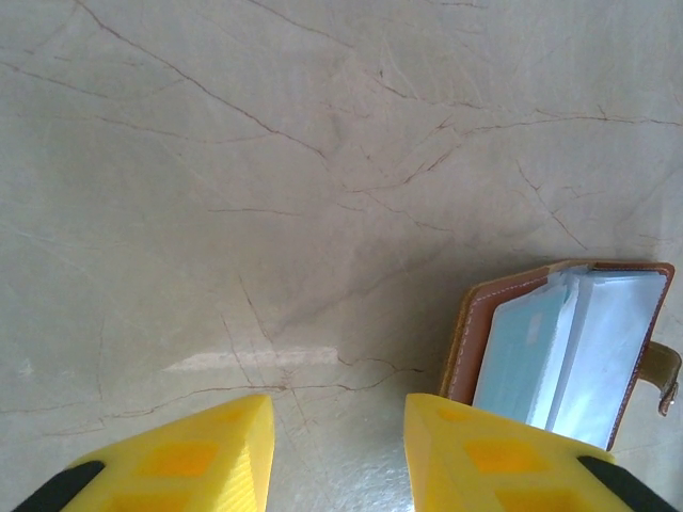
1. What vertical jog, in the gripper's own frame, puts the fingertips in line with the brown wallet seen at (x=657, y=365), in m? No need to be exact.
down: 0.06 metres
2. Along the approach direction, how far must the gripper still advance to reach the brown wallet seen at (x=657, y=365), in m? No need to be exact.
0.09 metres
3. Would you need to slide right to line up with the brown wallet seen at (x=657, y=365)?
yep
